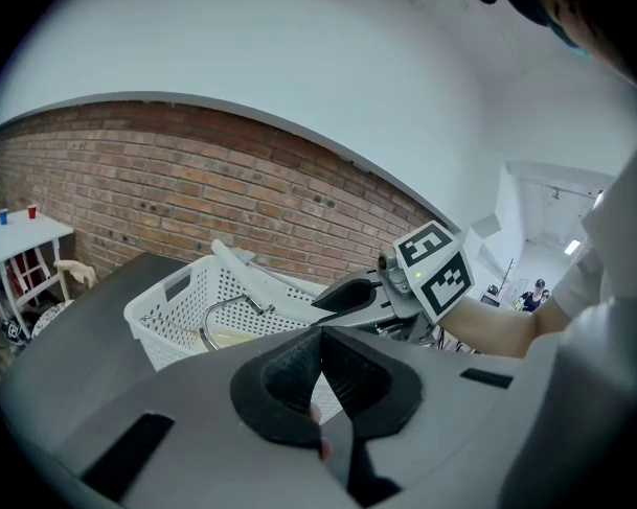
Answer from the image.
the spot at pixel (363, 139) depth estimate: 550mm
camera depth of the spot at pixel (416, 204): 915mm
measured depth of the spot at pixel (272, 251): 731mm
